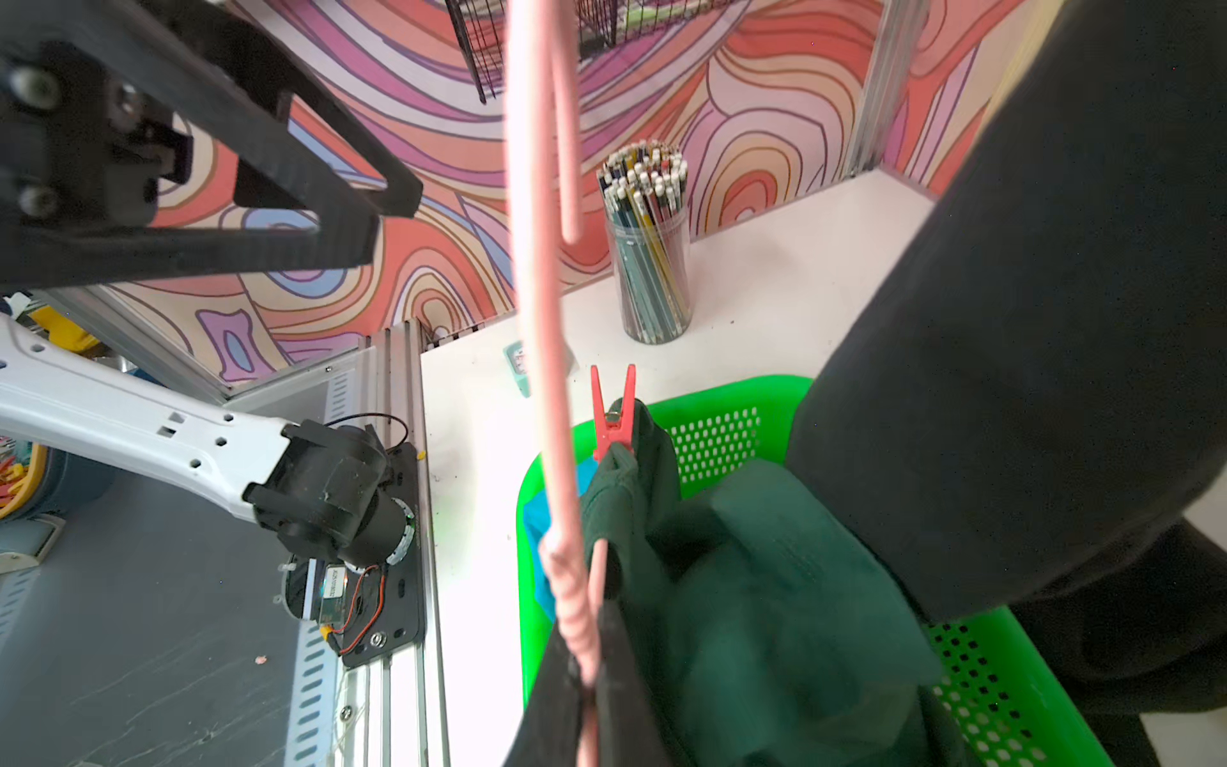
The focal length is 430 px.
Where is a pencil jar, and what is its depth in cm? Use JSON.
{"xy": [649, 251], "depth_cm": 42.5}
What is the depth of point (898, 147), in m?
0.629
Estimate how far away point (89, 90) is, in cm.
9.7
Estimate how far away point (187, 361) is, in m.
0.564
